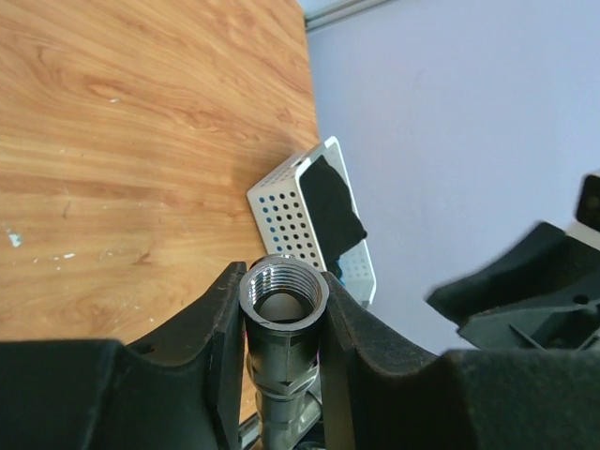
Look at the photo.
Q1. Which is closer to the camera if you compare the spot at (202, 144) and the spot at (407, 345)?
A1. The spot at (407, 345).

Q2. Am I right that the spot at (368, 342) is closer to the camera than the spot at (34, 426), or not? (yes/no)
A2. No.

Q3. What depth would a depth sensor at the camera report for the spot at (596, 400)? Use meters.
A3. Approx. 0.032 m.

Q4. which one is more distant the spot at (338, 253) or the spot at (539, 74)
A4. The spot at (539, 74).

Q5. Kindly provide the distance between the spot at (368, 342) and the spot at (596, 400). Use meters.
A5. Approx. 0.053 m.

